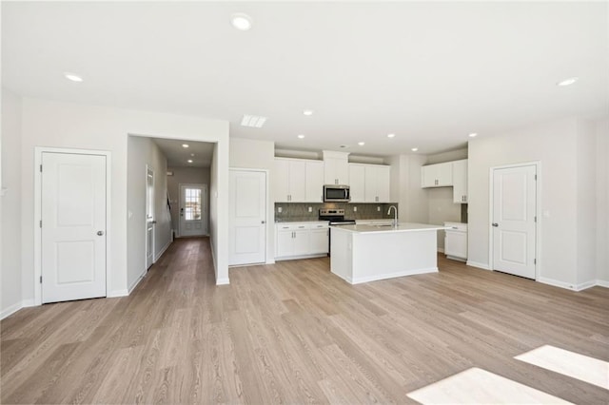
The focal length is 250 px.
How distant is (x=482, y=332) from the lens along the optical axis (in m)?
2.59

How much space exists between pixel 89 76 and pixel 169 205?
6.70 meters

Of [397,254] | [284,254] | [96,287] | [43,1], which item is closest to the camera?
[43,1]

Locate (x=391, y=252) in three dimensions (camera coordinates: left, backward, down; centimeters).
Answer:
(-157, -449, 90)

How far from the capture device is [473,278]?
4.46m

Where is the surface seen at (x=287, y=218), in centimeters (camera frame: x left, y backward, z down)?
(43, -644, 41)

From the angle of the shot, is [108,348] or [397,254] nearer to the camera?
[108,348]

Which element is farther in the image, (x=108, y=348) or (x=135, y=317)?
(x=135, y=317)

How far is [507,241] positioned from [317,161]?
4266mm

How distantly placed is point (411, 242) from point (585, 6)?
144 inches

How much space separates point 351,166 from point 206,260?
14.4ft

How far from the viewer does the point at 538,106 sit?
3.41m

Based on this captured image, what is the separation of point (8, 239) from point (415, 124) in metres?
5.82

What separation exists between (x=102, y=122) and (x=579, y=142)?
23.3ft

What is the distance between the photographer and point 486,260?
505cm

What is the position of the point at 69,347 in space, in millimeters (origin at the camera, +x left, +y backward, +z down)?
(2175, -2311, 1346)

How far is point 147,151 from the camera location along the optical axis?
15.5 feet

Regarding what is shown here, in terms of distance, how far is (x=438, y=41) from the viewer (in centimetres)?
203

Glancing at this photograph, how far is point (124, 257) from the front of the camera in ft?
11.7

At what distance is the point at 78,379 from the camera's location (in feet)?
6.21

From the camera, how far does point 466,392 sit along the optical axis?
1.77 metres

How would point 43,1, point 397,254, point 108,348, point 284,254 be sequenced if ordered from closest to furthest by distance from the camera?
point 43,1 → point 108,348 → point 397,254 → point 284,254

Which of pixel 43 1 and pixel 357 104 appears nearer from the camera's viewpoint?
pixel 43 1
